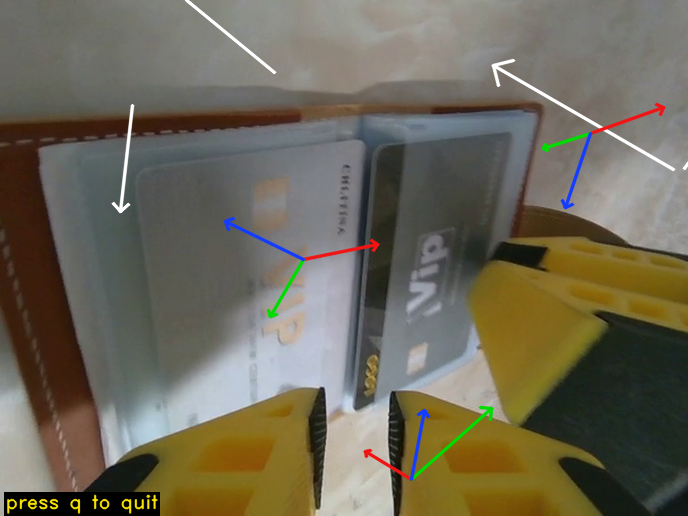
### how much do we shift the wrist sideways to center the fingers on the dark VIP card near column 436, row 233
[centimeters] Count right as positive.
2.3

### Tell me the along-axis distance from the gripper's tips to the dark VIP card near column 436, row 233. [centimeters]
5.1

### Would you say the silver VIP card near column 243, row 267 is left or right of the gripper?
left

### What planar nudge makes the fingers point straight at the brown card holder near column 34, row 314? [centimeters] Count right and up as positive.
-5.9, 2.6

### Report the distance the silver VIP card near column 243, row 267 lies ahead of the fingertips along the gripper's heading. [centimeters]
1.5

